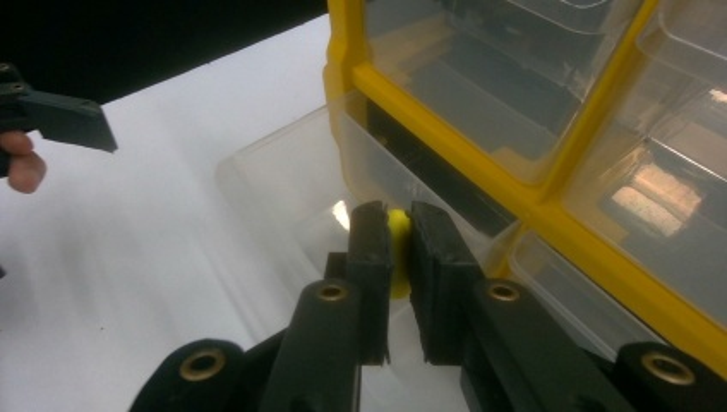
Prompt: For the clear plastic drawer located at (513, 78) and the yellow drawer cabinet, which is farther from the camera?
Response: The clear plastic drawer.

